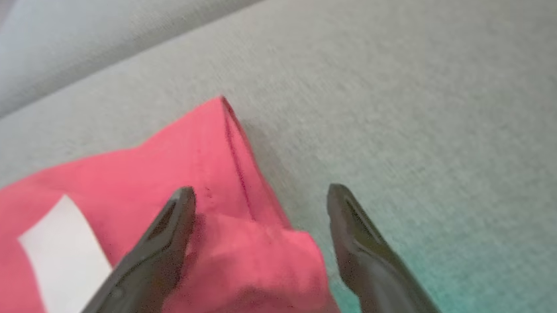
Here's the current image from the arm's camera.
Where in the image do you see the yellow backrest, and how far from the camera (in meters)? There isn't a yellow backrest in this view.
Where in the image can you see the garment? (175, 169)
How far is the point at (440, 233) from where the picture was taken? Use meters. roughly 0.113 m
